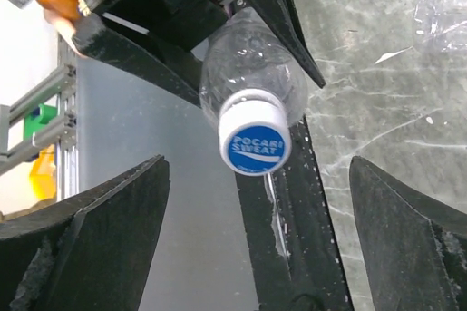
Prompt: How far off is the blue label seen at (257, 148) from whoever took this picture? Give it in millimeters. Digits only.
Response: 147

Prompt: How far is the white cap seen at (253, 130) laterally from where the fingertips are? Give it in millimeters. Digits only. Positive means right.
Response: -2

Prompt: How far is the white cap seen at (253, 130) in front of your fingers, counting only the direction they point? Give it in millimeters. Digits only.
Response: 7

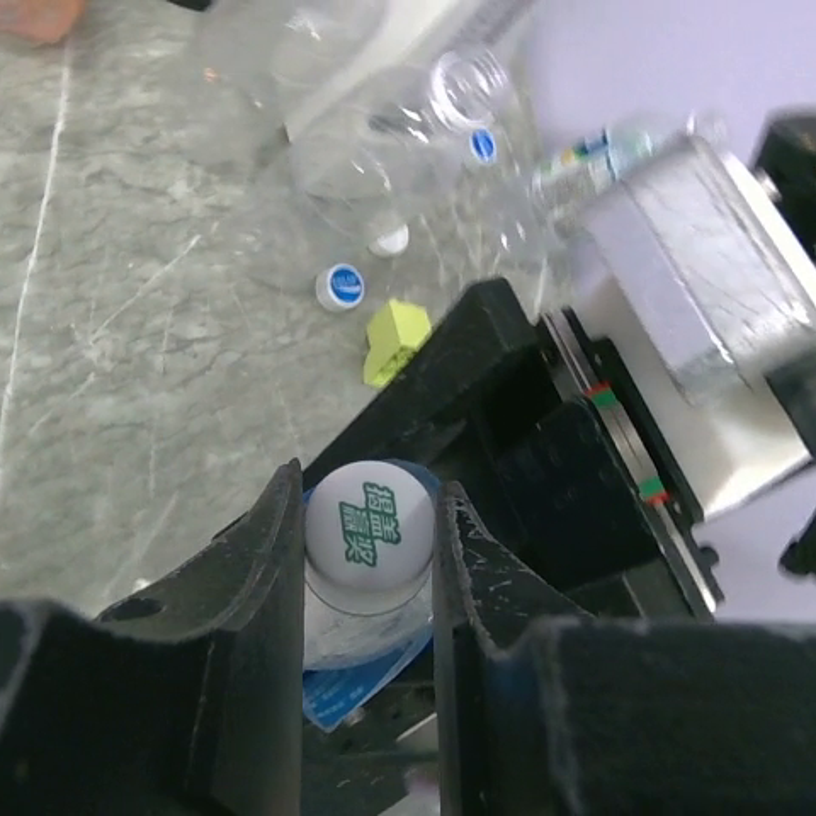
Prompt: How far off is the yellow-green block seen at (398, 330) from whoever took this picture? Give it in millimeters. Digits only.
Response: 440

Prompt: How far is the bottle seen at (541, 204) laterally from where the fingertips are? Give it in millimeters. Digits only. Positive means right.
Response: +99

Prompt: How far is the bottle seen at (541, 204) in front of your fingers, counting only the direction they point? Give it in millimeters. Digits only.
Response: 352

